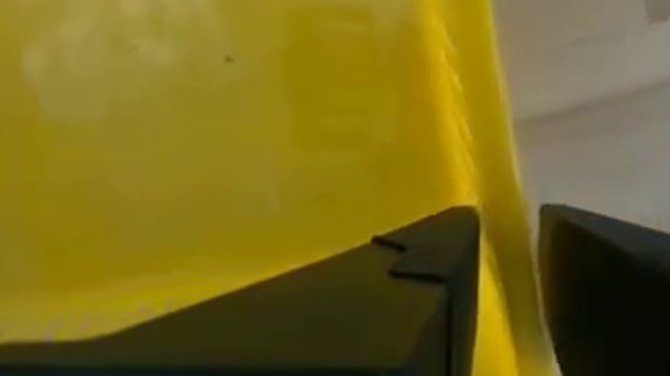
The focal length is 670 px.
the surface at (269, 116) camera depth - 153 mm
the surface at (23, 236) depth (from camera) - 180 mm
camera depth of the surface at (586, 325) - 78 mm
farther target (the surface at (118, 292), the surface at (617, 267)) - the surface at (118, 292)
